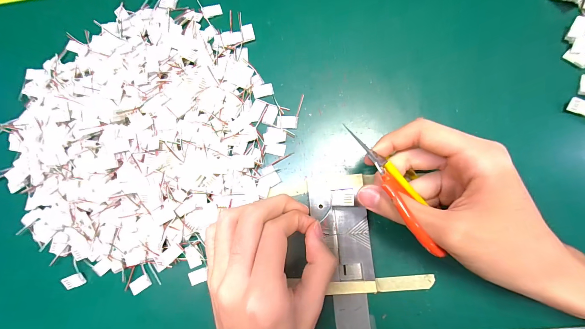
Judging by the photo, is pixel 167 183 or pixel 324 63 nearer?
pixel 167 183

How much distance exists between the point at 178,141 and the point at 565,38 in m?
0.37

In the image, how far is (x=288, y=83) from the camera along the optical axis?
0.853 feet

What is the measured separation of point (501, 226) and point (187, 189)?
23.4cm

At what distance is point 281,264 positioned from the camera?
0.16 m

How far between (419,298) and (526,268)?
3.70 inches

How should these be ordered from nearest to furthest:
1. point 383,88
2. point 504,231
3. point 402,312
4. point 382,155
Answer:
point 504,231
point 382,155
point 402,312
point 383,88

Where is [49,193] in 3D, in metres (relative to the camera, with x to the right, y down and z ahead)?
(-0.235, 0.029, 0.249)

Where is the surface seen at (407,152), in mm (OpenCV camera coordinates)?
(88, -9, 196)

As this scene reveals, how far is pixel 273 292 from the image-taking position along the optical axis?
148 millimetres

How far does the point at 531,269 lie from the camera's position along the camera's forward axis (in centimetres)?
14.8

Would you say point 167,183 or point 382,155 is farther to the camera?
point 167,183

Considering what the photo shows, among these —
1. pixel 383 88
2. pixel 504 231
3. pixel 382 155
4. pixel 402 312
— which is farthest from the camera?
pixel 383 88

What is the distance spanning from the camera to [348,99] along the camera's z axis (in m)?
0.25

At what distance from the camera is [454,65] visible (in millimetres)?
249

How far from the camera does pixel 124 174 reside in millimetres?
234

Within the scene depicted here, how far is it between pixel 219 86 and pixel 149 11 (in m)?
0.13

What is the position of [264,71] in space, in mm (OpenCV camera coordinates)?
(-29, -96, 263)

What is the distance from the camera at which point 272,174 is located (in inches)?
9.66

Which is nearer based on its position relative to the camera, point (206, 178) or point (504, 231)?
point (504, 231)

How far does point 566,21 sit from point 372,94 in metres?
0.19

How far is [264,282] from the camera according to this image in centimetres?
14.9

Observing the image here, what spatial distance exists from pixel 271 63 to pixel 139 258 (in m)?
0.23
